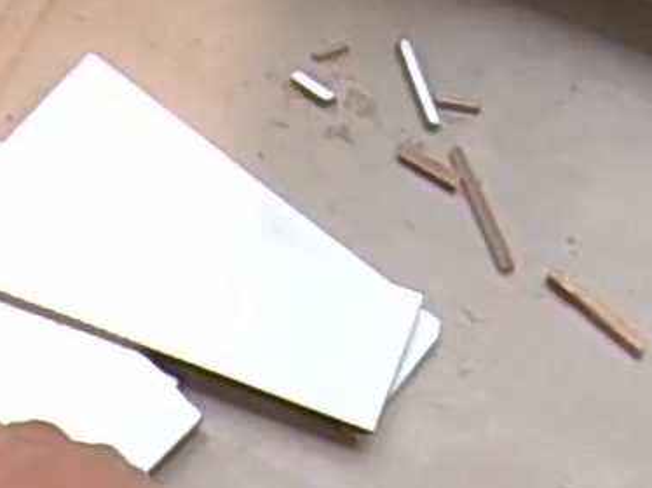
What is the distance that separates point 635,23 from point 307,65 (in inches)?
5.70

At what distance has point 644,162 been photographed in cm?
53.9

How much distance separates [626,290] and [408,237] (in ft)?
0.302

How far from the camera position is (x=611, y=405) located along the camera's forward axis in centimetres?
51.1

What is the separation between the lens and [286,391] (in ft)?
1.672

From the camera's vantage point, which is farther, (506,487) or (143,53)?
(143,53)

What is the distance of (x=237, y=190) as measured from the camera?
0.544 metres

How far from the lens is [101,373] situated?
1.705ft

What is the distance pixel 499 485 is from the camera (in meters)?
0.504

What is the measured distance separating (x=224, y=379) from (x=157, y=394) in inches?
1.06

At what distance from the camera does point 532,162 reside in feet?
1.778

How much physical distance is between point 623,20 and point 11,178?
0.273 metres

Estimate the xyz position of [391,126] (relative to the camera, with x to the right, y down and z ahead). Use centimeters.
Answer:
(2.8, -5.1, 55.1)

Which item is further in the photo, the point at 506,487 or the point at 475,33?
the point at 475,33

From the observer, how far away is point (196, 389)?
1.708 ft

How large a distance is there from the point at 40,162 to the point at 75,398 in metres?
0.102

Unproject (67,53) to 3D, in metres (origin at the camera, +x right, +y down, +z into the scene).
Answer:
(-0.115, -0.085, 0.572)

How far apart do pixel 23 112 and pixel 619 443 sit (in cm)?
28.7

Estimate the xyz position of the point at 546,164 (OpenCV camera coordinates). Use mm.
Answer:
(93, -34, 542)

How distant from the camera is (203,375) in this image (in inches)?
20.48
